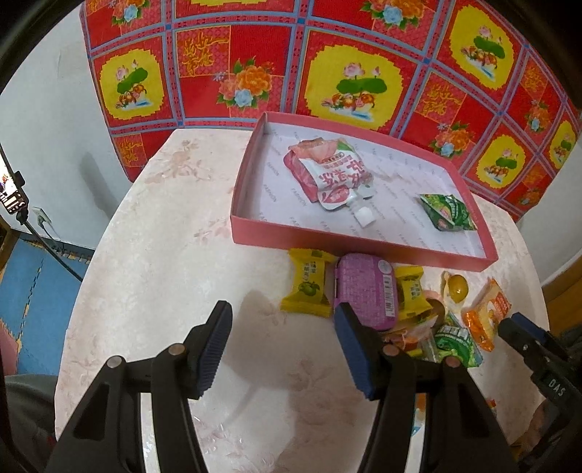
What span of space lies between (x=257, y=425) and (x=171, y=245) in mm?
143

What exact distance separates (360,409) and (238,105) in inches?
12.87

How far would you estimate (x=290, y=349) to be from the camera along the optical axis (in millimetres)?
132

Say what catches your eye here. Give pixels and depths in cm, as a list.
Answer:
- shallow red tray (255,239): 16.3 cm
- pale round table (152,254): 15.4 cm
- pink spouted pouch (327,175): 17.9 cm
- crumpled green packet (447,211): 18.7 cm

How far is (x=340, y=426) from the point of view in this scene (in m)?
0.11

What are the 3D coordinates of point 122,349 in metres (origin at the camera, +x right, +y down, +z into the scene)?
(-0.111, 0.070, 0.113)

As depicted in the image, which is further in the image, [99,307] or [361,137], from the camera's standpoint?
[361,137]

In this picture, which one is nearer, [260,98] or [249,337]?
[249,337]

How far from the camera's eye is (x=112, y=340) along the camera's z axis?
11.4cm

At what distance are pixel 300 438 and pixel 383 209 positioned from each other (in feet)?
0.69

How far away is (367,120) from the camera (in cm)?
23.5

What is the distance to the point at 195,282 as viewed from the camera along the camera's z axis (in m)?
0.15

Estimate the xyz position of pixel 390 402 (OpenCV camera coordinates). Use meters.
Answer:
(0.033, 0.047, 0.049)

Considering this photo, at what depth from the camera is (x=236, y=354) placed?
127 mm

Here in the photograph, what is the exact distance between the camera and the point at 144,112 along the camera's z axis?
8.98 inches

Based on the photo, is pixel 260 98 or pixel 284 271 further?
pixel 260 98

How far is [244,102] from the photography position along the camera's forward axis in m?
0.23

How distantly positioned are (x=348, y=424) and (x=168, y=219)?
8.22 inches
